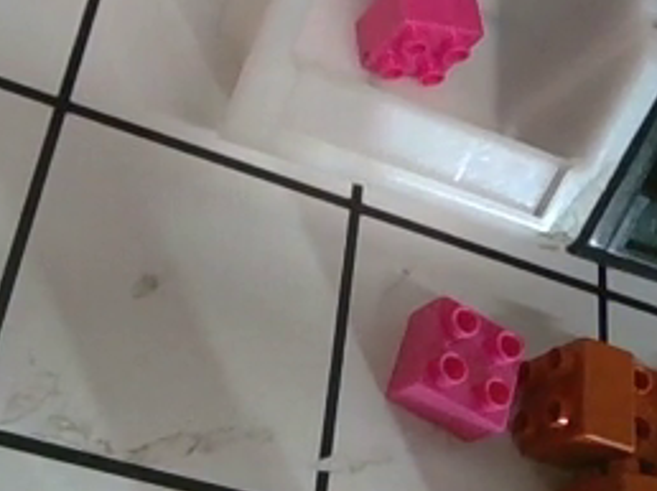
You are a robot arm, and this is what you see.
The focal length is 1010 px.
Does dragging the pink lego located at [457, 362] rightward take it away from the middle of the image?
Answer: yes
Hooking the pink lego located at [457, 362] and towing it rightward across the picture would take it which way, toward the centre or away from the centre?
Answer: away from the centre
